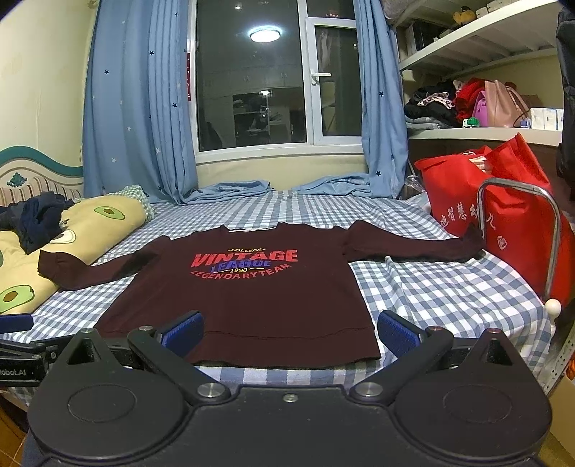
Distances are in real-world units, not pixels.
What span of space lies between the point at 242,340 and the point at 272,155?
1458 millimetres

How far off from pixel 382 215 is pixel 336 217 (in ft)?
0.60

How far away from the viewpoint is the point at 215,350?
377 mm

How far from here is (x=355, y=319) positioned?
16.67 inches

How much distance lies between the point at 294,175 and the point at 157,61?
3.953 ft

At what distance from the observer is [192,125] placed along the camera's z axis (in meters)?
1.62

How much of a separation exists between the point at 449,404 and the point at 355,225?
81.8 cm

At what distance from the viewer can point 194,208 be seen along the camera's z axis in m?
1.38

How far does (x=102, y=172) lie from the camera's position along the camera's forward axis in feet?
5.05

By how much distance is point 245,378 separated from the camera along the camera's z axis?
332 mm

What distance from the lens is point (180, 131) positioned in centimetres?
141.3

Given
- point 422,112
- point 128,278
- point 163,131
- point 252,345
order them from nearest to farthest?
point 252,345, point 128,278, point 422,112, point 163,131

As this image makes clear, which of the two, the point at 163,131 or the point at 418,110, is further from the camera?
the point at 163,131

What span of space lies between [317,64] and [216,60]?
71.7 cm

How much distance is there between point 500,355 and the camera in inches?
2.54

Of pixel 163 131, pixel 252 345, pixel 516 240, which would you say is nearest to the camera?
pixel 252 345

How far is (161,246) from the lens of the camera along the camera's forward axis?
0.73m

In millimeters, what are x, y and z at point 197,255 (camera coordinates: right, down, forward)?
(-248, 22, 689)

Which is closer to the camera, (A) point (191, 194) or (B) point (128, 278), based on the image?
(B) point (128, 278)

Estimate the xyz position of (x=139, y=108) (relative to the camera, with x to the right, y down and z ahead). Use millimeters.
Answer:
(-975, -902, 1370)

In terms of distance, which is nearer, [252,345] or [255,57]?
[252,345]

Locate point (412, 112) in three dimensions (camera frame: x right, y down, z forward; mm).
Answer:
(706, -780, 1298)

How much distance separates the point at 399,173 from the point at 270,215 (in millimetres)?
761
